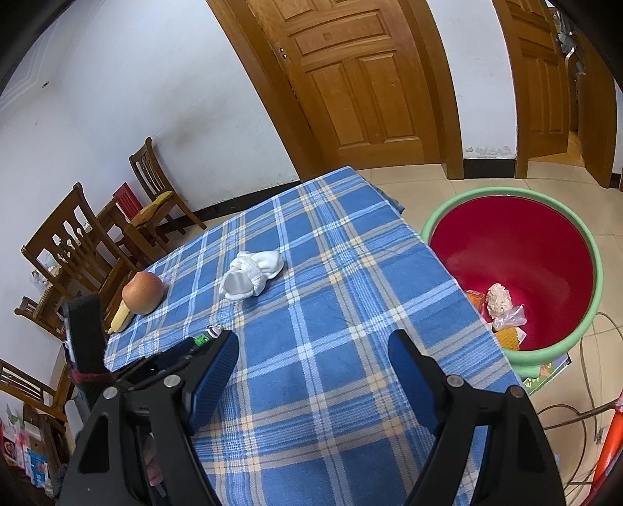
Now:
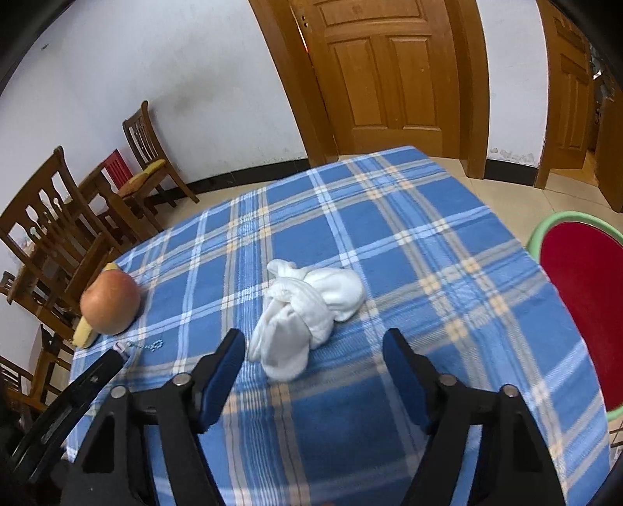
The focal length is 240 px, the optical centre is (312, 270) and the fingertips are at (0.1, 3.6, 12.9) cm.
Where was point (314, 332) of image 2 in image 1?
[253, 282]
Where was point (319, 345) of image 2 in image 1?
[258, 292]
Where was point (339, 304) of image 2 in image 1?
[267, 268]
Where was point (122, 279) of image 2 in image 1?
[151, 276]
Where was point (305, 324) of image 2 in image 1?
[248, 278]
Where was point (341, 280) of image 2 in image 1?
[266, 255]
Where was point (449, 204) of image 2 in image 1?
[356, 205]
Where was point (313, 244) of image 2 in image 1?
[268, 244]
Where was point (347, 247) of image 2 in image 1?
[285, 242]
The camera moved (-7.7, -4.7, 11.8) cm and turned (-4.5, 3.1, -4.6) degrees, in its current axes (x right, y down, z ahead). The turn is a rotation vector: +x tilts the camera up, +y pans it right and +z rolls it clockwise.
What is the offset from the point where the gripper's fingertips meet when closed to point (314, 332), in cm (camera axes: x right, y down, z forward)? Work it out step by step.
Match in image 1: (253, 282)
Lens distortion: small
Without the rotation = (253, 282) rotated by (4.5, -3.1, 4.6) degrees = (239, 258)
Disparity in x = 239 - 314 = -75 px
Pixels from centre = 239 - 312 = -73 px
Depth = (focal length × move right - pixels from centre × move ahead) / disparity = (240 × (-7.7) - (-73) × 11.8) / (-75) = (-1848 - (-861.4)) / (-75) = -986.6 / (-75) = 13.2 cm
Right of the camera = (x - centre x) × depth / focal length = (314 - 312) × 13.2 / 240 = 0.1 cm
Down from the camera = (y - centre y) × depth / focal length = (332 - 270) × 13.2 / 240 = 3.4 cm
Offset = (right, down, depth) - fingertips = (0.1, 3.4, 13.2) - (0.1, 3.6, 12.9) = (0.0, -0.2, 0.3) cm
Would the fingertips close on that exact spot? yes
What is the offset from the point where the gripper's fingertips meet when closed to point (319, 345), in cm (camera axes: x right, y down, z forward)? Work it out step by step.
Match in image 1: (258, 292)
Lens distortion: small
Without the rotation = (258, 292) rotated by (4.5, -3.1, 4.6) degrees = (244, 268)
Disparity in y = 268 - 345 = -77 px
Pixels from centre = 268 - 270 = -2 px
Depth = (focal length × move down - pixels from centre × move ahead) / disparity = (240 × (-4.7) - (-2) × 11.8) / (-77) = (-1128 - (-23.6)) / (-77) = -1104.4 / (-77) = 14.3 cm
Right of the camera = (x - centre x) × depth / focal length = (319 - 312) × 14.3 / 240 = 0.4 cm
Down from the camera = (y - centre y) × depth / focal length = (345 - 270) × 14.3 / 240 = 4.5 cm
Offset = (right, down, depth) - fingertips = (0.4, 4.5, 14.3) - (0.1, 3.6, 12.9) = (0.3, 0.9, 1.4) cm
Would the fingertips close on that exact spot? maybe
